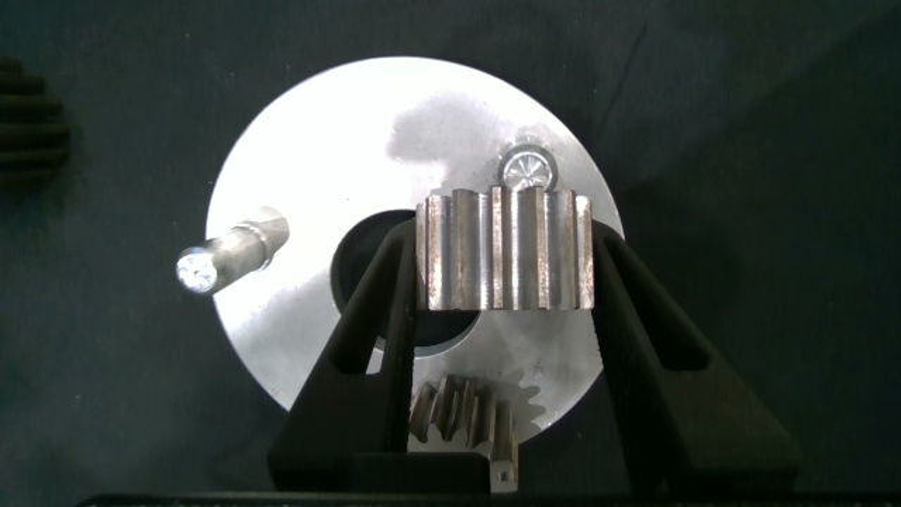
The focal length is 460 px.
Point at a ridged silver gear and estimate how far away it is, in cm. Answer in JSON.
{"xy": [501, 238], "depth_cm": 10.1}
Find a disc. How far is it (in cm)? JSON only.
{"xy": [396, 128], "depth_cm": 13.4}
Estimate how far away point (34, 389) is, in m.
0.188
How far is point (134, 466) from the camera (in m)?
0.194
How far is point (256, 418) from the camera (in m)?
0.178
